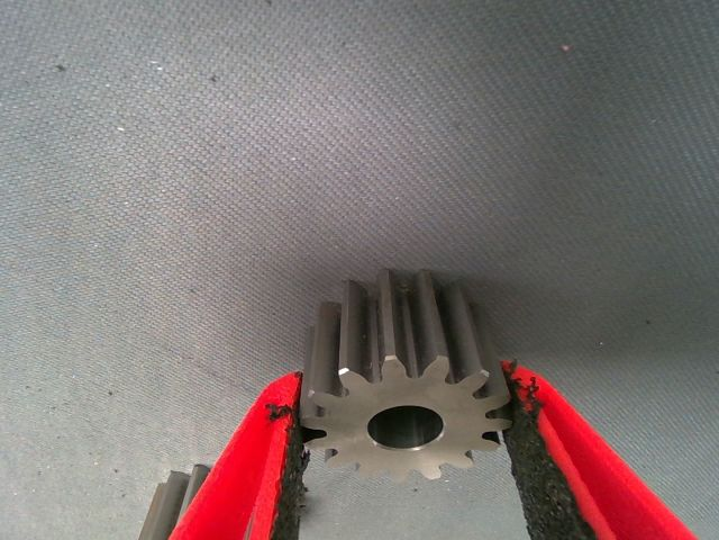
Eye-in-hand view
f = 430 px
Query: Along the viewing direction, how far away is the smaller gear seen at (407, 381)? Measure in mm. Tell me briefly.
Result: About 75 millimeters from the camera.
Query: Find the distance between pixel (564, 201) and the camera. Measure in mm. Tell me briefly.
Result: It's about 86 millimeters away.
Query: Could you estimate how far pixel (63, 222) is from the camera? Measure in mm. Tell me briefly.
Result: Somewhere near 86 millimeters.
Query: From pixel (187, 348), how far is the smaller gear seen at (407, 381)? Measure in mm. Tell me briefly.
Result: Somewhere around 61 millimeters.
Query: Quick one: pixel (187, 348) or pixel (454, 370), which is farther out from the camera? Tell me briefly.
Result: Probably pixel (187, 348).
